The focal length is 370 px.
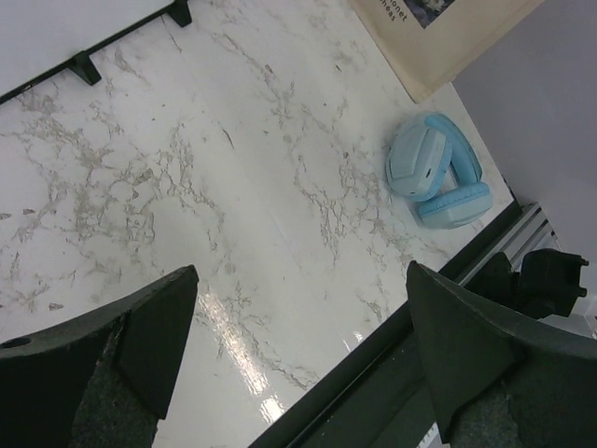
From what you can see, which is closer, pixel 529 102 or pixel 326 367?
pixel 326 367

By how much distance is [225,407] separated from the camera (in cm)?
37.1

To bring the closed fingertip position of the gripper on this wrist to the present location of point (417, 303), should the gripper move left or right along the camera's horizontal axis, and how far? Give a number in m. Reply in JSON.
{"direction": "right", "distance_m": 0.043}

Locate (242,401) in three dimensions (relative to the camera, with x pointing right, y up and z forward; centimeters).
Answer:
(-6.5, -18.5, 38.1)

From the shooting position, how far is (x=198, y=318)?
14.94 inches

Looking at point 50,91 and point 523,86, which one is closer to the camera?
point 50,91

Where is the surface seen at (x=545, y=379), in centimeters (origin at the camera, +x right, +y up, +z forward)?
(4.1, -2.6, 6.2)

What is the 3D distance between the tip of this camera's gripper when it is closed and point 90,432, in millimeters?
88

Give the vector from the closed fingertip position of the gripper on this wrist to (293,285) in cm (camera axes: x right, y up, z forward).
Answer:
(-1.1, -5.4, 29.5)

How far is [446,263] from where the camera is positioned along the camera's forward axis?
0.592 meters

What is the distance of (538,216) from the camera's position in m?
0.768

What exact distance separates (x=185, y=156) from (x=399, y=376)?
15.36 inches

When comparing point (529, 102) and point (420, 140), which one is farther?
point (529, 102)

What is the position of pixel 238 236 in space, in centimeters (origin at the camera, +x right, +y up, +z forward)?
(-7.6, -1.3, 42.4)

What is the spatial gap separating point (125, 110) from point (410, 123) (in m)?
0.396

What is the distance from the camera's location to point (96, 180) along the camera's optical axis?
0.364m

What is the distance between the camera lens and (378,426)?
17.63 inches

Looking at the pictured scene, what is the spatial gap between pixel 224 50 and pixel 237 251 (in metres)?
0.268

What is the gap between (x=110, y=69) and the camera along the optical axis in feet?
1.304

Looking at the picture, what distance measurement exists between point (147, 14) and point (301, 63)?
0.220 metres

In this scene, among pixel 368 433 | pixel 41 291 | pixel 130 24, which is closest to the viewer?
pixel 41 291

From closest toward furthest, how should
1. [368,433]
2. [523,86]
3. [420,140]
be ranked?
[368,433] → [420,140] → [523,86]

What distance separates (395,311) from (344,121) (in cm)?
29.0

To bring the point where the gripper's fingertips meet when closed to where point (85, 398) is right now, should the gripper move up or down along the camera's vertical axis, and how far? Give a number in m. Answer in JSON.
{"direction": "down", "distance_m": 0.017}

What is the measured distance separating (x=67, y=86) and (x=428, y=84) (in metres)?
0.548

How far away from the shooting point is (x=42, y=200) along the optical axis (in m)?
0.336

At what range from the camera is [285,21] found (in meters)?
0.547
